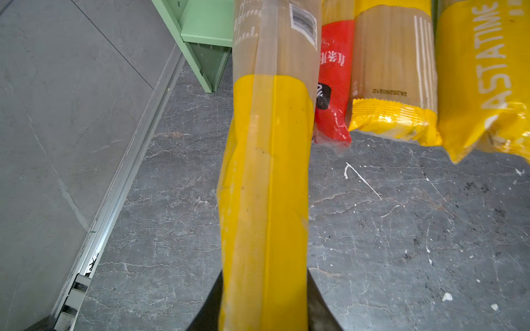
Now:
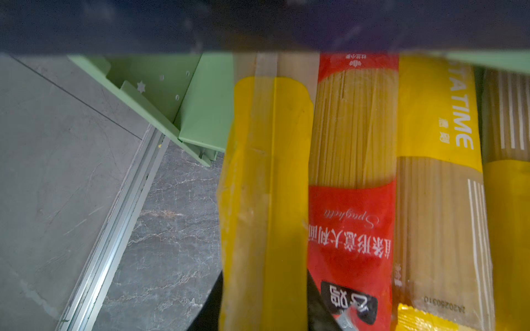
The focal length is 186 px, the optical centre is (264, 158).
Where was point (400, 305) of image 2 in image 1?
[354, 100]
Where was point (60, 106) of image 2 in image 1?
[88, 34]
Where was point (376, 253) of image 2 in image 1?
[330, 60]
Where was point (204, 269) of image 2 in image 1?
[208, 174]
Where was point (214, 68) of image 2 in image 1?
out of view
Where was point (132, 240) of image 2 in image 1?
[146, 156]
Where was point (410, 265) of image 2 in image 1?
[363, 76]
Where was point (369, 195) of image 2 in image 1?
[328, 28]
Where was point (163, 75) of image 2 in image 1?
out of view
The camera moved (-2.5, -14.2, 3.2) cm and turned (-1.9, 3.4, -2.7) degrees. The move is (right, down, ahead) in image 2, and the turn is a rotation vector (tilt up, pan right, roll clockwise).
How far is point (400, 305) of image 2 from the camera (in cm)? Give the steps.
In image 1: (354, 100)
Lens distortion: small, but non-square pixels can throw off triangulation
Depth ≈ 12.8 cm
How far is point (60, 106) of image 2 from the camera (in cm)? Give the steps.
In image 1: (88, 34)
Lens distortion: small, but non-square pixels can throw off triangulation
Depth ≈ 23.2 cm
